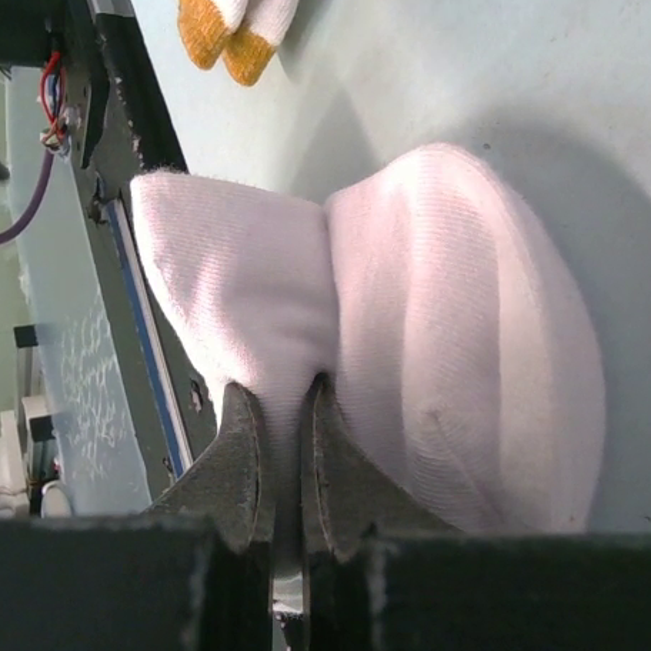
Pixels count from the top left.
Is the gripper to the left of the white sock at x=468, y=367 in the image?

Yes.

